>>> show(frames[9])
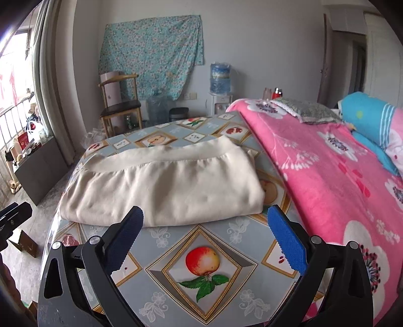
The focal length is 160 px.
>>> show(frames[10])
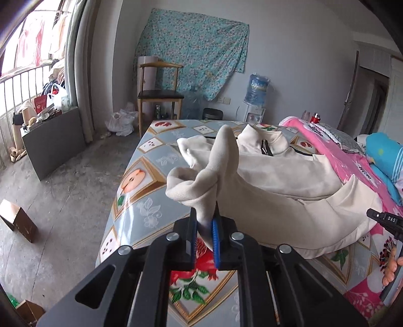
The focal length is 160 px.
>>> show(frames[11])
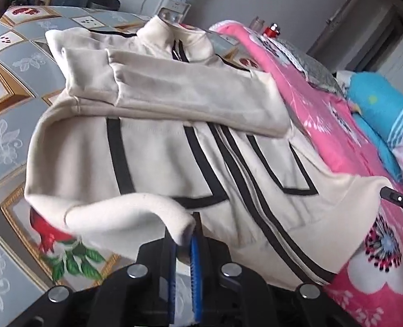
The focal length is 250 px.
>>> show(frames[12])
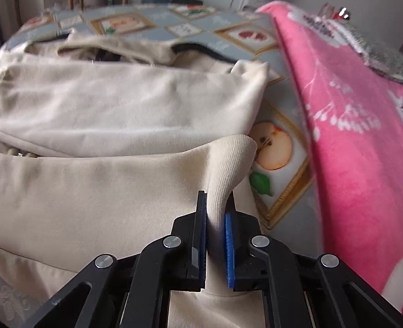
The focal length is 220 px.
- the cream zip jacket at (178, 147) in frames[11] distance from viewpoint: 31 cm
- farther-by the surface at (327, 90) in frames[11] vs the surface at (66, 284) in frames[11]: 98 cm
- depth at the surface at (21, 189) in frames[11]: 18 cm
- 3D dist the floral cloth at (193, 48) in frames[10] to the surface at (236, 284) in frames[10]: 208 cm
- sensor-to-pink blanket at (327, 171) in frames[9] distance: 35 cm
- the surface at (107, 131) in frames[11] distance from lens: 26 cm
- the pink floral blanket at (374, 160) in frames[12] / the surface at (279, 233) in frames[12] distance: 19 cm
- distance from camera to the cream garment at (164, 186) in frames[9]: 32 cm
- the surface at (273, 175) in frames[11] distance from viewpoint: 37 cm
